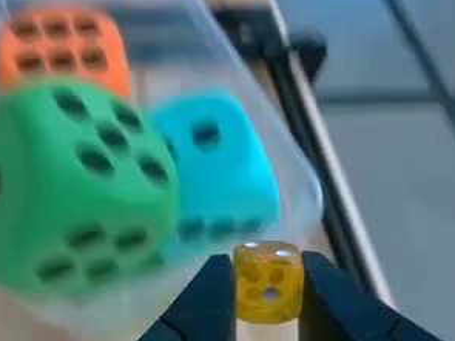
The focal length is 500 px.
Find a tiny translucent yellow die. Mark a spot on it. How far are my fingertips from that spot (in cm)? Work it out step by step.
Where the fingertips would meet: at (275, 282), depth ~ 10.9 cm
Tiny translucent yellow die: at (269, 259), depth ~ 9.6 cm
Ahead = object depth - fingertip depth = 9.6 - 10.9 = -1.3 cm
Right of the fingertips ~ -0.3 cm
Down from the fingertips ~ -0.6 cm
Straight-line distance = sqrt(ahead**2 + right**2 + down**2) = sqrt((-1.3)**2 + (-0.3)**2 + (-0.6)**2) = 1.5 cm
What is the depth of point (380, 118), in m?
1.77
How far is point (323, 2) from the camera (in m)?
2.06
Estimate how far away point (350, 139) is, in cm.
168.8
